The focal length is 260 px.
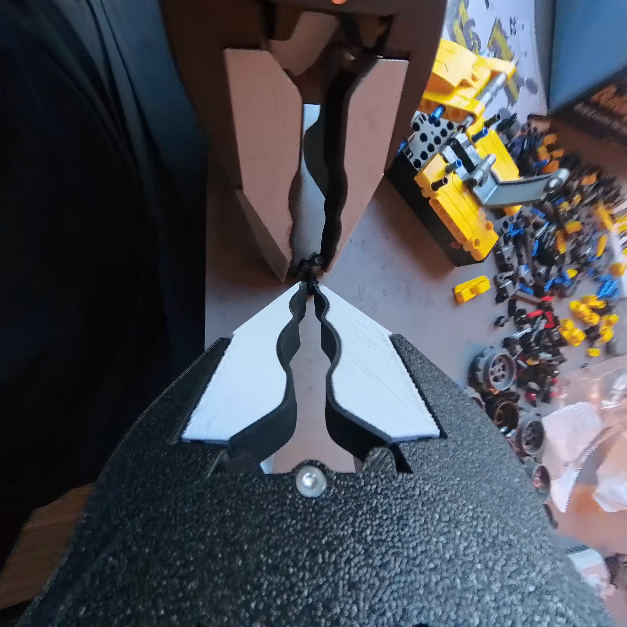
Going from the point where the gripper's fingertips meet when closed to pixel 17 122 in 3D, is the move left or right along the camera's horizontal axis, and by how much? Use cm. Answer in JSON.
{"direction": "left", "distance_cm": 12.4}

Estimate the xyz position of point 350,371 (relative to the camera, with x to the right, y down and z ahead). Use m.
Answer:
(0.012, 0.018, 0.082)

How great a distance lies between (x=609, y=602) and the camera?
0.986 feet

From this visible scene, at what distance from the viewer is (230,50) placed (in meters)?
0.078

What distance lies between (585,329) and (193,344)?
386mm

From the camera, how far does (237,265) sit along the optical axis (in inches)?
6.09

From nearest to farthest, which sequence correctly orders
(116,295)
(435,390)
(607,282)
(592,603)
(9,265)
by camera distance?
1. (592,603)
2. (435,390)
3. (9,265)
4. (116,295)
5. (607,282)

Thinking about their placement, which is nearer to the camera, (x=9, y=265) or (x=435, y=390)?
(x=435, y=390)

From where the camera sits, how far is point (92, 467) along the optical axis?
20.0 centimetres

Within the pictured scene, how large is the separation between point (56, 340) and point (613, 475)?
0.479 metres

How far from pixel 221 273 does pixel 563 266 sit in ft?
1.004

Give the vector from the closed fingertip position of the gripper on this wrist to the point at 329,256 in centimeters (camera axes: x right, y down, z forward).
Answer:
(1.0, -1.9, 0.2)

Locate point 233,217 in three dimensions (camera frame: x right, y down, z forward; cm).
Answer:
(-4.7, -5.6, 15.4)

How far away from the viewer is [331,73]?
0.368ft

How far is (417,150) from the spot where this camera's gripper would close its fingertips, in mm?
113

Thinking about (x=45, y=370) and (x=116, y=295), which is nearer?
(x=45, y=370)

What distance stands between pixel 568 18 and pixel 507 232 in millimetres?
204

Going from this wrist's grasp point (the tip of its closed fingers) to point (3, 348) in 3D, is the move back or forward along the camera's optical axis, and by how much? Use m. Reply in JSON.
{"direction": "back", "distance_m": 0.042}

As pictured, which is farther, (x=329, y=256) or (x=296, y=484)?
(x=329, y=256)

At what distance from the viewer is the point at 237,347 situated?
91mm

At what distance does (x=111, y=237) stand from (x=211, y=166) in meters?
0.076

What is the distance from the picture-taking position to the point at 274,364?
0.084 metres

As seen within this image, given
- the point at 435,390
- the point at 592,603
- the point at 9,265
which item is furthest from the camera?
the point at 9,265

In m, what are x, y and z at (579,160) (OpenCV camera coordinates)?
(0.259, -0.149, 0.256)

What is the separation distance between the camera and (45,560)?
2.116 ft

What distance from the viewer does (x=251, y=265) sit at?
0.518 ft

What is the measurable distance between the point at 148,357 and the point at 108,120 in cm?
17.5
